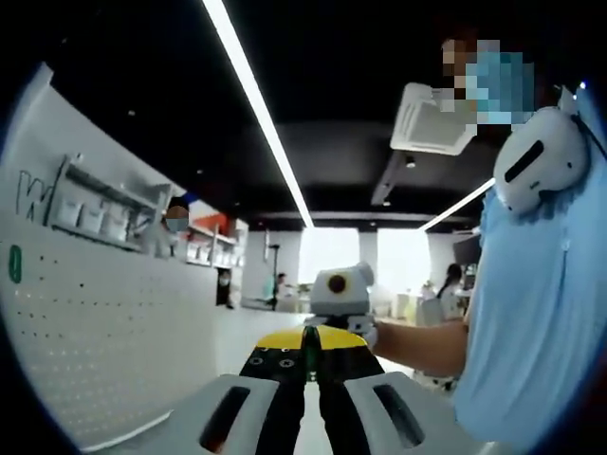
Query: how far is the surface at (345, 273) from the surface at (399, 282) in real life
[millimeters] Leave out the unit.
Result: 5227
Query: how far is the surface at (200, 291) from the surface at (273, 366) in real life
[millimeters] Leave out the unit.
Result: 466
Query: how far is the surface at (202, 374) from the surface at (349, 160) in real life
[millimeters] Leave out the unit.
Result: 3116
